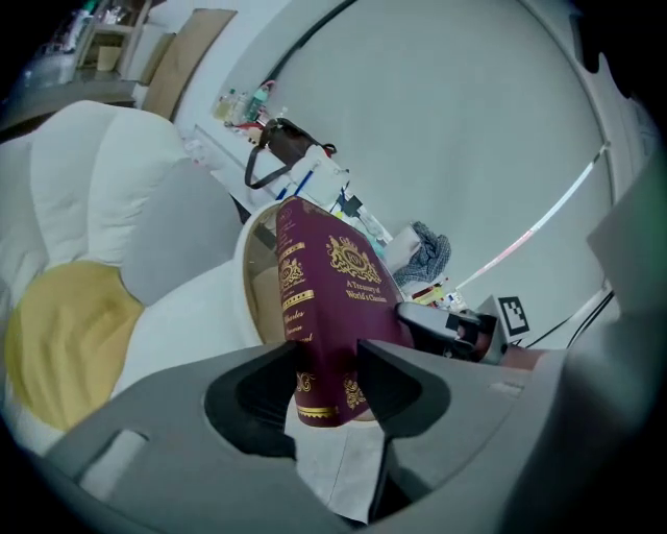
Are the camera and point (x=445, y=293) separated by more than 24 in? yes
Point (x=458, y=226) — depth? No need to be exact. 77 cm
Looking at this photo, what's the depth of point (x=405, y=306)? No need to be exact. 17 cm
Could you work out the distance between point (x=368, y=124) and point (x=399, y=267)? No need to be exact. 67 cm
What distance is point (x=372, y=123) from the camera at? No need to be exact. 49 cm
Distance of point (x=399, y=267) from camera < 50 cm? no
